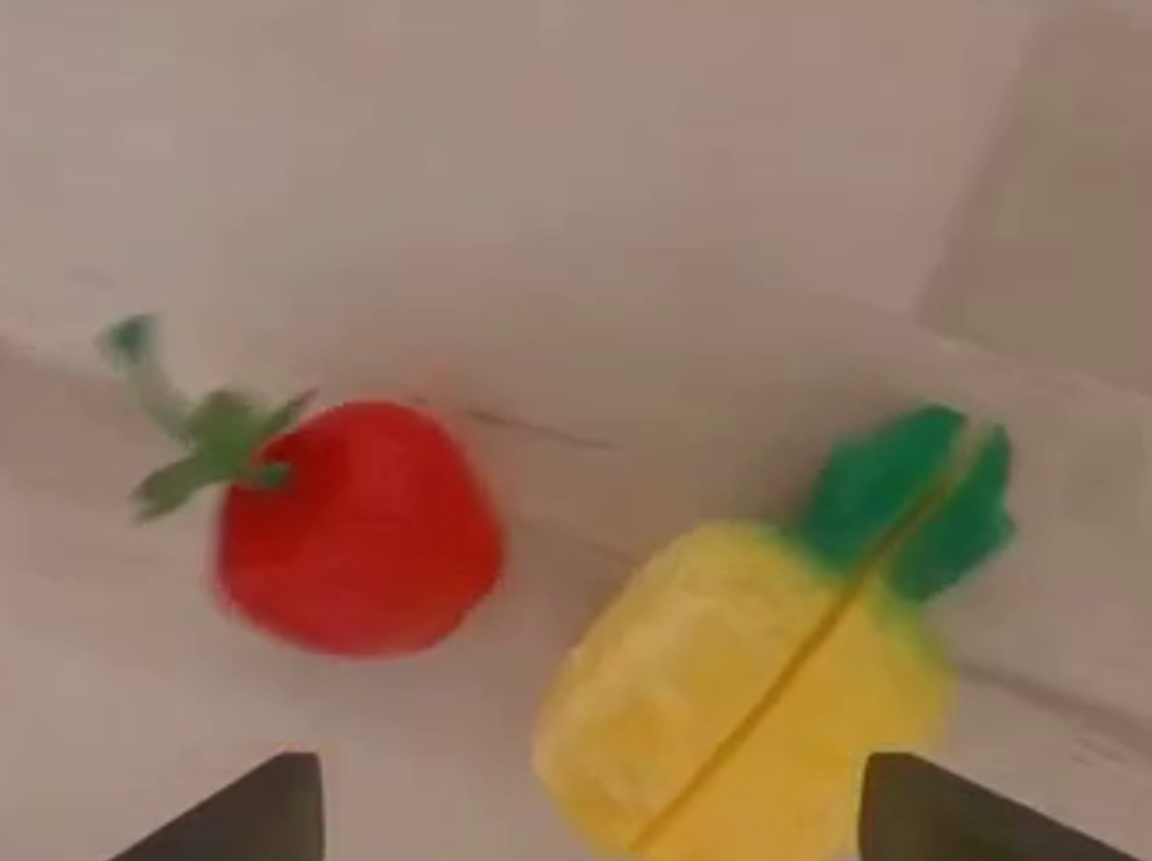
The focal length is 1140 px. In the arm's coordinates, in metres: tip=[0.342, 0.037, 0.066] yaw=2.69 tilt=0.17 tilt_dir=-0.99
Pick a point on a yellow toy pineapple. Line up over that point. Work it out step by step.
Yellow toy pineapple: pixel (758, 670)
Where the gripper would land: (626, 650)
Gap right in the picture: about 0.017 m
Gap up in the picture: about -0.001 m
Picture right, in the arm's axes = (cos(yaw), sin(yaw)) = (cos(2.69), sin(2.69)) = (-0.900, 0.436)
Picture up, in the arm's axes = (-sin(yaw), cos(yaw)) = (-0.436, -0.900)
Move = gap right * picture right + gap up * picture up = 0.017 * (-0.900, 0.436) + (-0.001) * (-0.436, -0.900) = (-0.015, 0.008) m
New position = tip + move = (0.342, 0.037) + (-0.015, 0.008) = (0.327, 0.045) m
Length of the move = sqrt((-0.015)^2 + 0.008^2) = 0.017 m
Lined up to begin with (within 0.02 m)? 0.017 < 0.02, so yes
